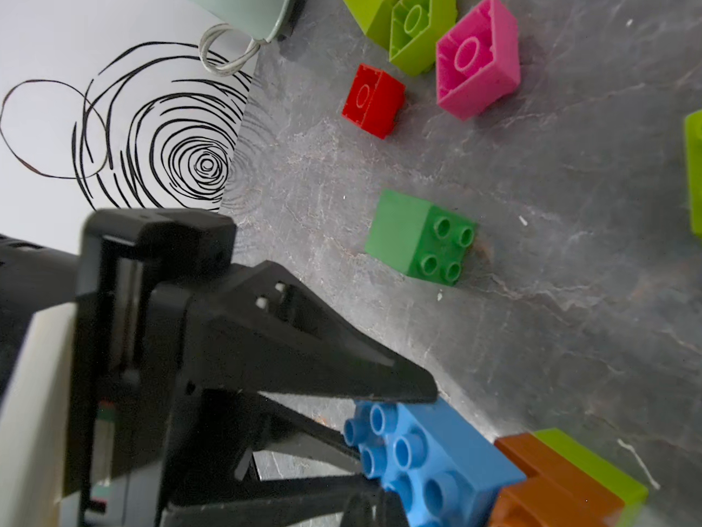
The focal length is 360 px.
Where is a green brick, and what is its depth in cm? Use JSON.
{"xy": [420, 238], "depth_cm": 15.9}
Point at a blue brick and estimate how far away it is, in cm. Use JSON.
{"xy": [427, 452], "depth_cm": 10.5}
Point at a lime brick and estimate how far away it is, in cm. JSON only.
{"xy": [633, 493], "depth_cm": 10.8}
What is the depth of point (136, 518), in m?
0.098
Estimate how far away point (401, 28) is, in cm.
20.8
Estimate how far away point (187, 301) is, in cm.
9.1
